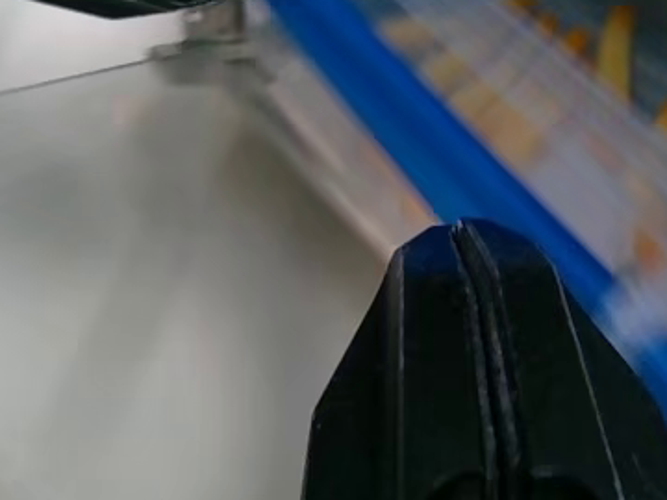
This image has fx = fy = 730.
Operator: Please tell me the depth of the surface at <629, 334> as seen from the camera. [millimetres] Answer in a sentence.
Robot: From the lens, the surface at <629, 334> is about 93 millimetres away.
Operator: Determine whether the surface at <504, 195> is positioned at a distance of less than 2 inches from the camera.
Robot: no
